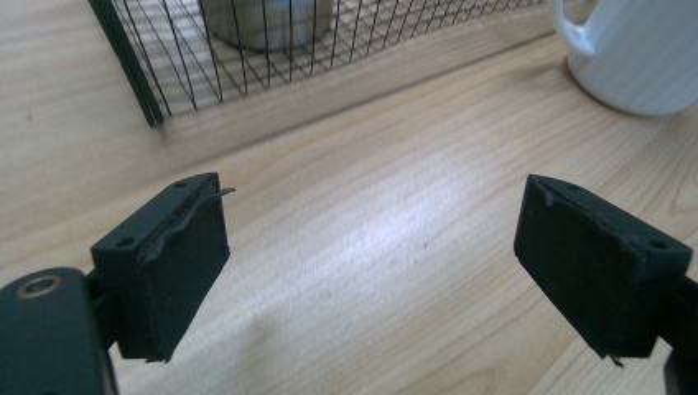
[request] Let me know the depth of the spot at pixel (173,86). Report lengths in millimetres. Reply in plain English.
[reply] That's 197 mm.
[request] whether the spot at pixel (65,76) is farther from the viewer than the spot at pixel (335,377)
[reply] yes
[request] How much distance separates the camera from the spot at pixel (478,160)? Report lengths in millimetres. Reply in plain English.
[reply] It's about 193 mm away.
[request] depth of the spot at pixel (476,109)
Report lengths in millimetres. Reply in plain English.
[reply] Looks like 214 mm.
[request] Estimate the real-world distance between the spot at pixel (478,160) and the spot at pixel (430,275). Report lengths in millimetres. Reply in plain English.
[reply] Best guess: 74 mm.
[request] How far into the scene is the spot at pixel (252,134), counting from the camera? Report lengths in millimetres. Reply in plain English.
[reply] About 186 mm from the camera.
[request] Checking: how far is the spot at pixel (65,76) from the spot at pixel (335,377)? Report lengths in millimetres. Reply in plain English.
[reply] roughly 211 mm
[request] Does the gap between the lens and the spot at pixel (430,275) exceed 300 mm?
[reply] no
